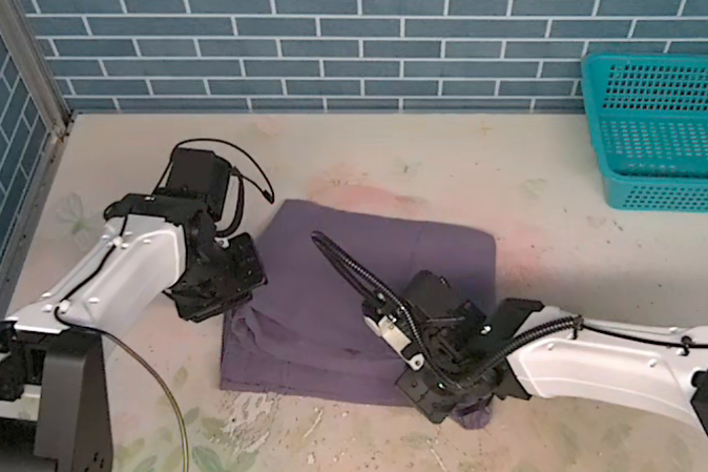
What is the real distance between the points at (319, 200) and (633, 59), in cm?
51.9
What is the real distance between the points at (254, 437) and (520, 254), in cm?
42.3
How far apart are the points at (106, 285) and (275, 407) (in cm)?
41.8
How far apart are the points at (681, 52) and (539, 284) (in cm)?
43.7
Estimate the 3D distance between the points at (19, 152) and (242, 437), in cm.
58.9
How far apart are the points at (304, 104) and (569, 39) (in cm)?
43.5
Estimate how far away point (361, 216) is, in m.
1.11
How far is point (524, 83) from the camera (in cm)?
122.9
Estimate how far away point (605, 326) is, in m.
0.60
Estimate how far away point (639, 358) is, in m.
0.56
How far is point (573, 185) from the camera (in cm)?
115.9
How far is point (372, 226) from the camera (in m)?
1.14
